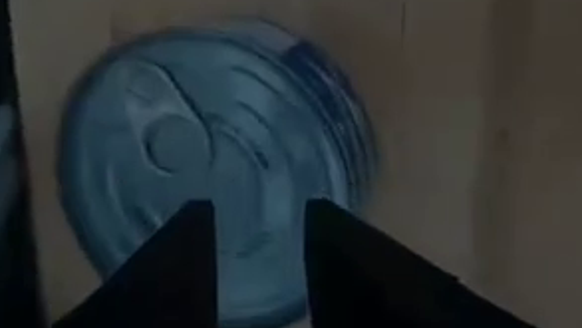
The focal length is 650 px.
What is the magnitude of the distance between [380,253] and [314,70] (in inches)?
3.29

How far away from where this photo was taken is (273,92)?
0.15 meters

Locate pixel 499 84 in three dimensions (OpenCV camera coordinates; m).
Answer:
(0.051, -0.020, 0.167)

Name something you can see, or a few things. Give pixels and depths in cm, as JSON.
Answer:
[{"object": "blue-sided tin", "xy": [215, 177], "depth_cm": 16.1}]

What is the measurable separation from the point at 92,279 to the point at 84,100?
0.09 metres

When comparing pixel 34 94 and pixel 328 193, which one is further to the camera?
pixel 34 94

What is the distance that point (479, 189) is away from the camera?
178 mm

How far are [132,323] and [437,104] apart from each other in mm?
126

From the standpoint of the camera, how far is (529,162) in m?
0.17

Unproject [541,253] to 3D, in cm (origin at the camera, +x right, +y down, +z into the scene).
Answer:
(6.3, 2.3, 17.9)

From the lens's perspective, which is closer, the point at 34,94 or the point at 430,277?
the point at 430,277

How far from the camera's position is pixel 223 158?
0.522 feet

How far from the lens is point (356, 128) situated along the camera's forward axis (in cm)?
16.7

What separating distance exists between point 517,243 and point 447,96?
0.04 m

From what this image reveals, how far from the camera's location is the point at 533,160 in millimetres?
171

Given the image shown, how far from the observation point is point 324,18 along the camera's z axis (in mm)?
173

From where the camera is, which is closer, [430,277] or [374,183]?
[430,277]

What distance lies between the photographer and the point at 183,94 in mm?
158
